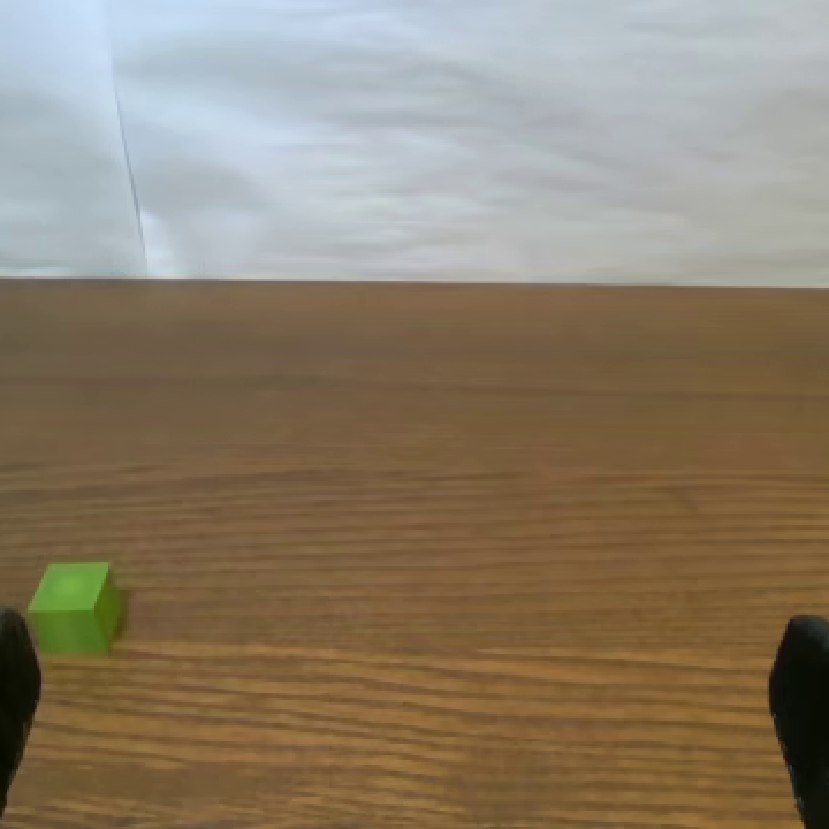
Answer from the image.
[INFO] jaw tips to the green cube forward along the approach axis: 13 centimeters
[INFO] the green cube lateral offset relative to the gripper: left by 14 centimeters
